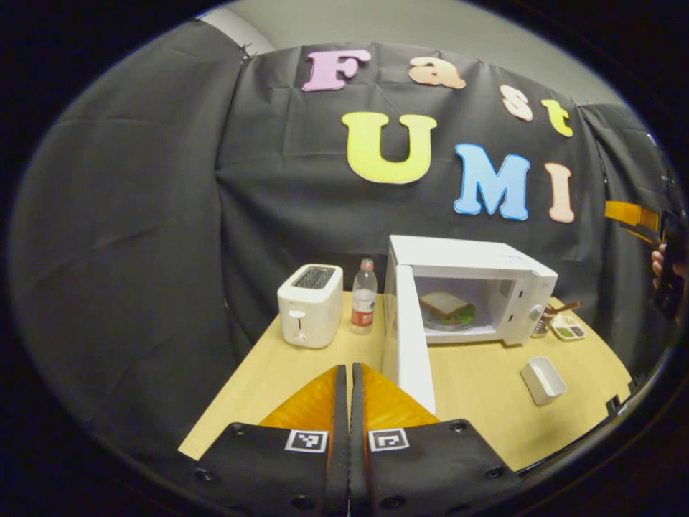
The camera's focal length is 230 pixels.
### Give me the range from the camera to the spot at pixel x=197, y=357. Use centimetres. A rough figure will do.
That's 69cm.

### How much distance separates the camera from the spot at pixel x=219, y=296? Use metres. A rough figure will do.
It's 0.84m away.

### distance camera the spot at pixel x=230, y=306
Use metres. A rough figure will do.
Estimated at 1.01m.

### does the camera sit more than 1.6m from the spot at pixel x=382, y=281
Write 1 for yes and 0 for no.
0

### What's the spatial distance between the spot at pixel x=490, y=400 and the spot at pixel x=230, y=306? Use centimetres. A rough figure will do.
Estimated: 112cm.

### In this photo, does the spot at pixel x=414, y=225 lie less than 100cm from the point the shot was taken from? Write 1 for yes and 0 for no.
1

